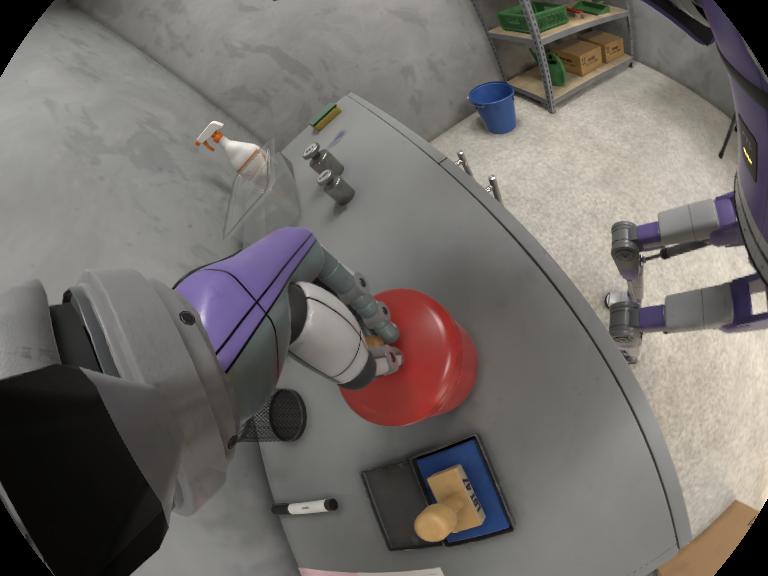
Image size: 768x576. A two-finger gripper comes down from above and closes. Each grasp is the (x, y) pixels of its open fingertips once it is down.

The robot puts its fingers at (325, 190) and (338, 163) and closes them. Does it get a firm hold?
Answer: No

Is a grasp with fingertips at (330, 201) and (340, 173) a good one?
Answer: Yes

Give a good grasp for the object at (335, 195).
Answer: [[324, 199], [347, 174]]

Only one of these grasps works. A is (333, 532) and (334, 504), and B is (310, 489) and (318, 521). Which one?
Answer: B

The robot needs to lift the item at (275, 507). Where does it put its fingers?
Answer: [[299, 495], [307, 518]]

